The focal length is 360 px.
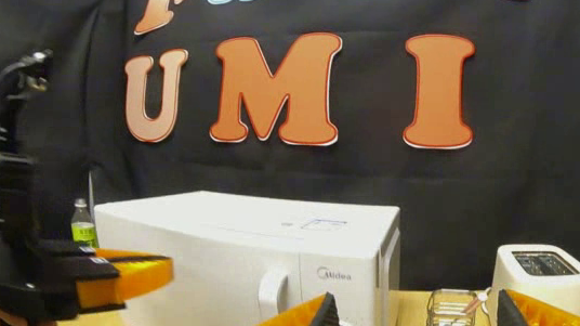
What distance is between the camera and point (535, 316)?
10.2cm

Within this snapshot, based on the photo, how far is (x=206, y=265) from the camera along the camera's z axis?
1.210 feet

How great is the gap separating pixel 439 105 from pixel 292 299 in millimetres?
561

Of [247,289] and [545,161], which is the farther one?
[545,161]

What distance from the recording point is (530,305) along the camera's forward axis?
0.109m

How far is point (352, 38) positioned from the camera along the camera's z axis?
0.746 m

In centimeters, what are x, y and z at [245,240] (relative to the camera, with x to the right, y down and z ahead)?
(-5.1, 9.0, 35.1)

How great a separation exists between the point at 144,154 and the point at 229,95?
14.37 inches

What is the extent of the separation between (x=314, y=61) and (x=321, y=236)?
54.8 centimetres

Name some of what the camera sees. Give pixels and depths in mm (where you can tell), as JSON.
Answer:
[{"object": "glass holder", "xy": [450, 320]}, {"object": "white toaster", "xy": [543, 274], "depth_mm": 325}, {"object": "microwave", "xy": [245, 260], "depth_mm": 348}]

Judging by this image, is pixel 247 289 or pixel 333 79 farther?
pixel 333 79

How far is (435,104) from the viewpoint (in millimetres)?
681

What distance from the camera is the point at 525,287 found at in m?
0.321

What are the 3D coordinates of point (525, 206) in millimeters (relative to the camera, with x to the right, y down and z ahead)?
(497, 117, 611)

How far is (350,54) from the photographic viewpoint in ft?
2.458

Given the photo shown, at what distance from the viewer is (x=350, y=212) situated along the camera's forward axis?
1.637 ft

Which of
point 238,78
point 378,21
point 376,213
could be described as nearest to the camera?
point 376,213

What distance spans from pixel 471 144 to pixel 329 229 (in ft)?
1.471
